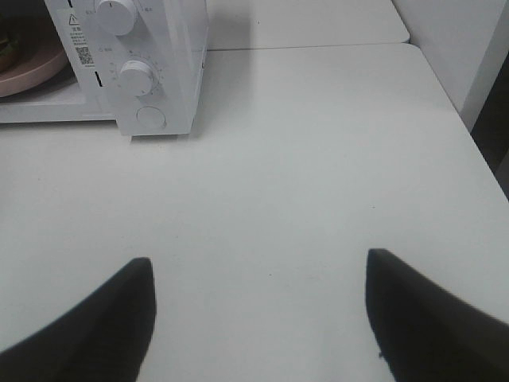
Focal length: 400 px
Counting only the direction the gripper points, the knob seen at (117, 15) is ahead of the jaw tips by 313 millimeters.
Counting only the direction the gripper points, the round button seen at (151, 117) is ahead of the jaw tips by 388 millimeters.
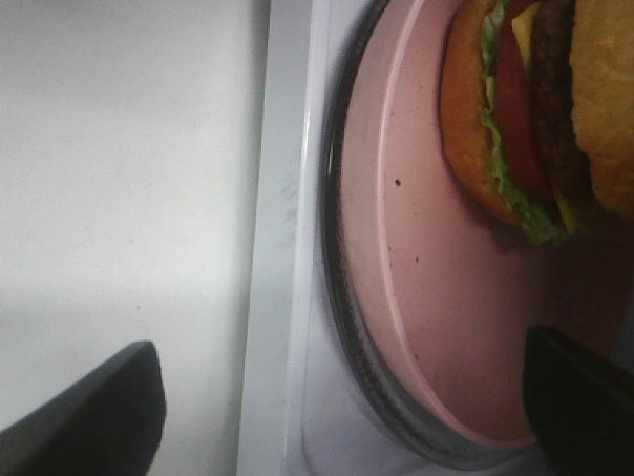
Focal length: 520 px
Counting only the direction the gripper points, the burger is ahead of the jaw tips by 82 millimeters.
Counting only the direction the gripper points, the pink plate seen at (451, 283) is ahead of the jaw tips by 100 millimeters.
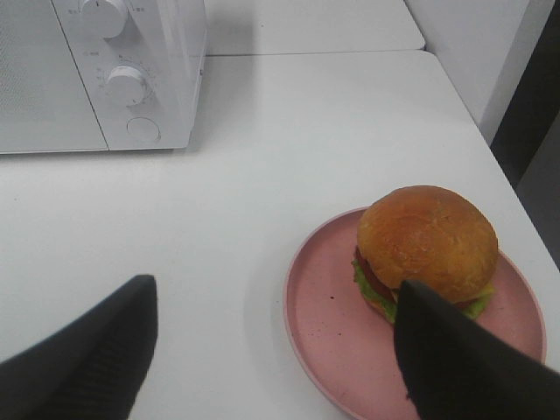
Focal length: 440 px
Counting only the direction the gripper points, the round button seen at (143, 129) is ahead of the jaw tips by 381 millimeters.
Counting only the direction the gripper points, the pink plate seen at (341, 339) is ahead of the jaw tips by 187 millimeters.
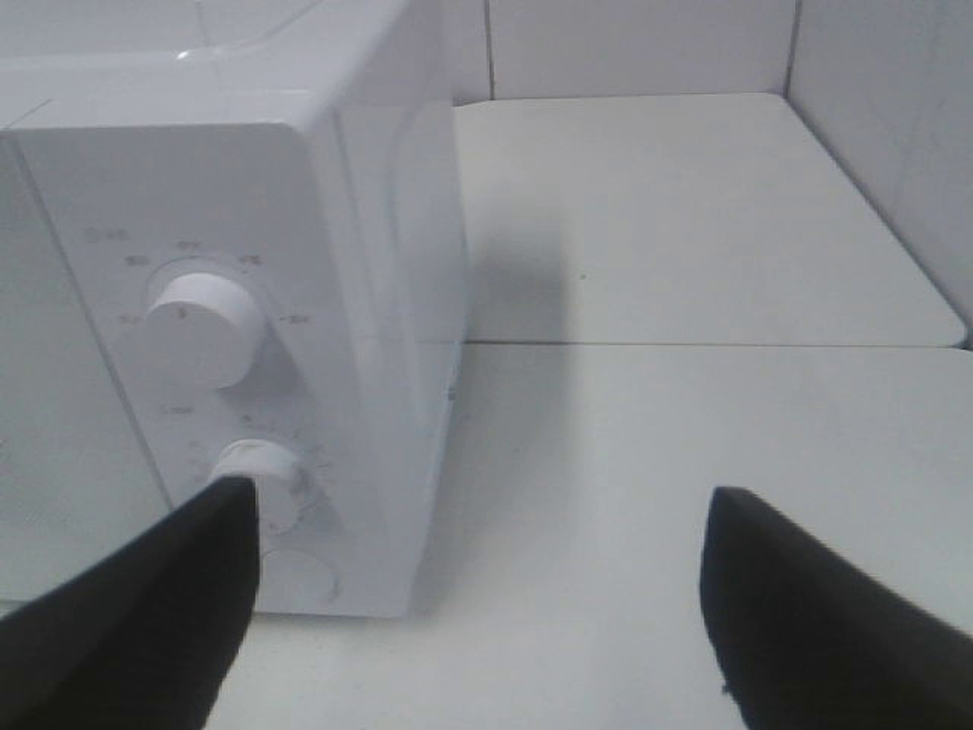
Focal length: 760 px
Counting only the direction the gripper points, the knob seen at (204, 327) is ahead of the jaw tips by 129 millimeters.
